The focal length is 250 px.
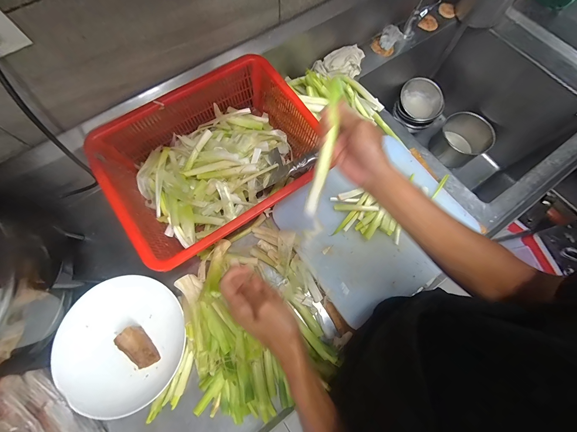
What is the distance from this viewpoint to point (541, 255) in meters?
1.119

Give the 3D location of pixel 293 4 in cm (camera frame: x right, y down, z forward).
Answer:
(1.1, -50.7, 59.7)

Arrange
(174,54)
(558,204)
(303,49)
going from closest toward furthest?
(174,54) → (303,49) → (558,204)

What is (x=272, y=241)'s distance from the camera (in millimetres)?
581

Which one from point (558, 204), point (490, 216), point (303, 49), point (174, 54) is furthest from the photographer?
point (558, 204)

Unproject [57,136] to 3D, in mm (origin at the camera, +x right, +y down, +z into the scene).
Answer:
(-466, -161, 504)

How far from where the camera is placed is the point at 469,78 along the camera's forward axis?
37.99 inches

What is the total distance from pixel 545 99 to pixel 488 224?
561 mm

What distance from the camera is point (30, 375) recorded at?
442 mm

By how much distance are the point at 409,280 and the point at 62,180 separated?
84.7 centimetres

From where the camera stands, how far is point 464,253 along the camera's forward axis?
1.104 ft

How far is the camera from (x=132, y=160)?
1.989 ft

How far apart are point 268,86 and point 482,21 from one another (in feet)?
2.710

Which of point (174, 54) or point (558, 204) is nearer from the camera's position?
point (174, 54)

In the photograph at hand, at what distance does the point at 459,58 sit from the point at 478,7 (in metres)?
0.149

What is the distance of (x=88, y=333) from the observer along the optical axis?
0.513m

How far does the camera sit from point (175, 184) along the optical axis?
555 millimetres

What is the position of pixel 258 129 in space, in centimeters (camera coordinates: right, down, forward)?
(-7.6, -22.0, 63.6)

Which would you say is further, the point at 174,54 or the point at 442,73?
the point at 442,73

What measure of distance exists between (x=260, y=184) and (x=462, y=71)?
97.1 centimetres

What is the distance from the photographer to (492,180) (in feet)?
3.520

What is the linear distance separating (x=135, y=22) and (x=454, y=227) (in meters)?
0.614

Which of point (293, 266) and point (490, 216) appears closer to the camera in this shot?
point (293, 266)
